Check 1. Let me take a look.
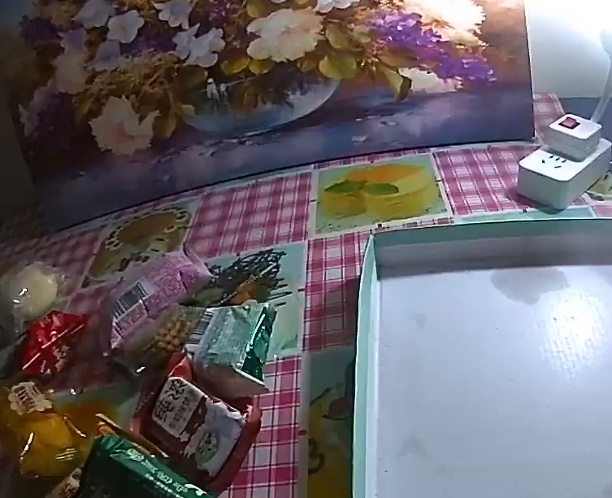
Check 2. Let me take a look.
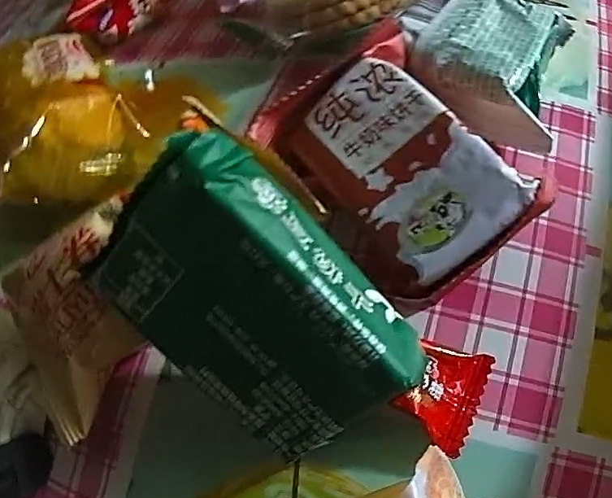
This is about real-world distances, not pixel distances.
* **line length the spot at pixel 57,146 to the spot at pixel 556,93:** 18cm
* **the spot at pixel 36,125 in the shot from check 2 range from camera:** 15cm
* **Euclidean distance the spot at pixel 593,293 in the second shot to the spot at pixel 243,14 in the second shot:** 17cm
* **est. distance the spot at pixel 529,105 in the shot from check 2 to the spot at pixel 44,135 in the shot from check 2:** 16cm
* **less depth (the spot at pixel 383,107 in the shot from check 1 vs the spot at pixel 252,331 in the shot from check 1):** the spot at pixel 252,331 in the shot from check 1
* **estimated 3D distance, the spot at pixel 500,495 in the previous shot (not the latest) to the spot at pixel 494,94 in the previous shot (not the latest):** 40cm
